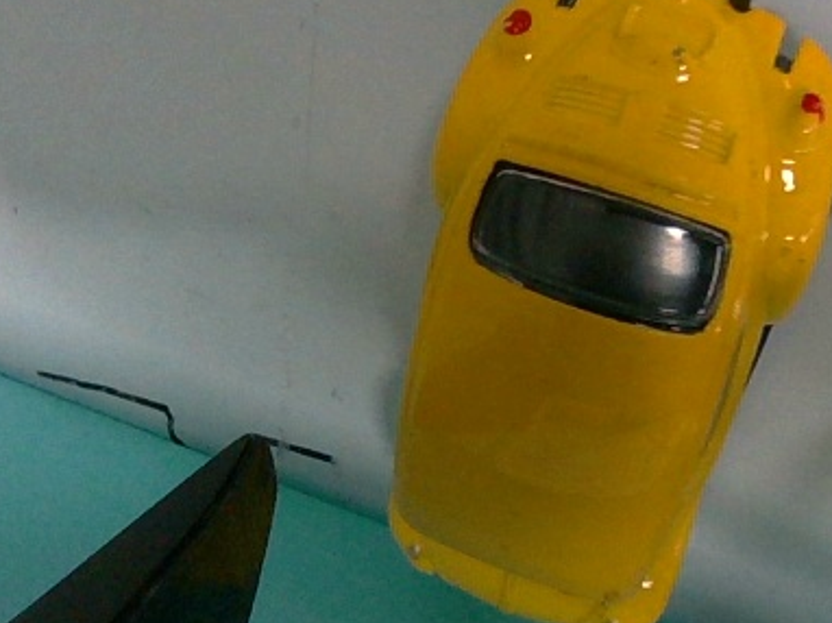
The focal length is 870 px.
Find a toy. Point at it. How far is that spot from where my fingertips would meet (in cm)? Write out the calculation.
Where the fingertips would meet: at (607, 444), depth ≈ 10.2 cm
Toy: at (641, 162), depth ≈ 8.8 cm
Forward = object depth - fingertip depth = 8.8 - 10.2 = -1.4 cm
Right of the fingertips ≈ 0.2 cm
Down from the fingertips ≈ -3.1 cm
Total distance = √(forward² + right² + down²) = √((-1.4)² + 0.2² + (-3.1)²) = 3.4 cm
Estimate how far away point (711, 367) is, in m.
0.091
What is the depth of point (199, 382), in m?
0.177
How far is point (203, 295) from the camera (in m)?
0.163
